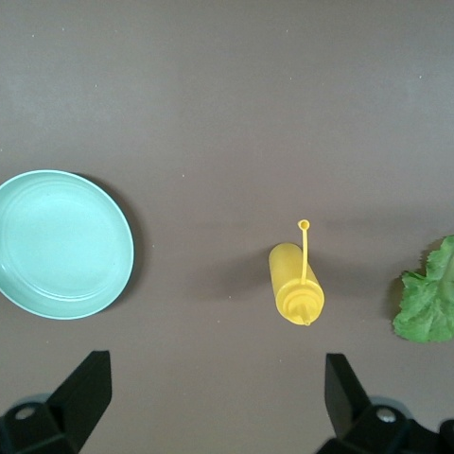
Q: Going 13 cm along the direction the fingers point: short of the yellow squeeze bottle still?
A: yes
Q: In the wrist view, how should the gripper be shifted to sit in line with the mint green plate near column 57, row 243? Give it in centimetres. Positive means left and down.
A: 23.7, -0.2
Q: In the approach direction, what's the distance between the fingertips and the mint green plate? Give it in centimetres.
A: 32.5
